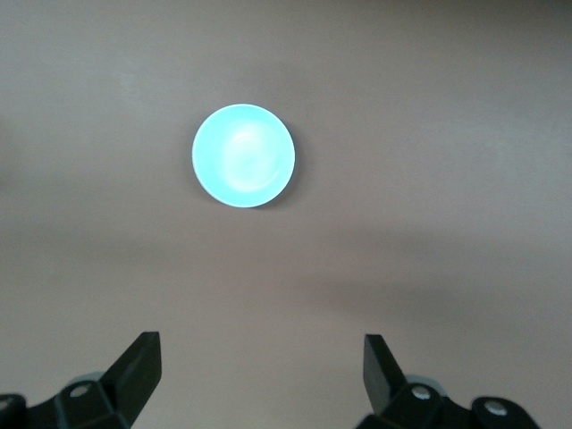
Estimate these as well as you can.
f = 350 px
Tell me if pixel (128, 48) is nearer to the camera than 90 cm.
Yes.

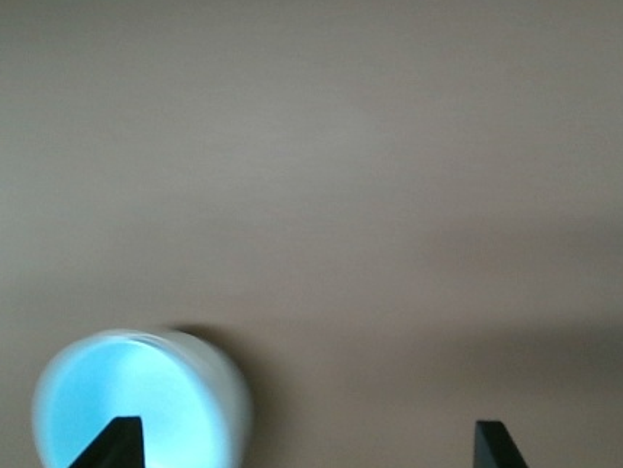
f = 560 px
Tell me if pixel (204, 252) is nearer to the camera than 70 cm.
Yes.

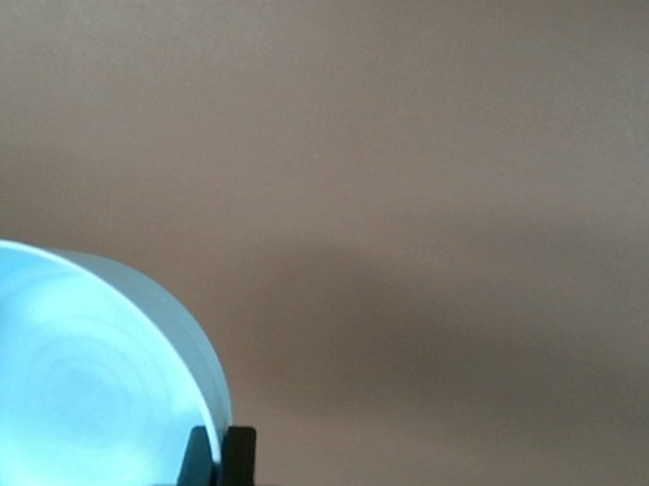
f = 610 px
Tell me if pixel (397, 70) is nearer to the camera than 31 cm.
No.

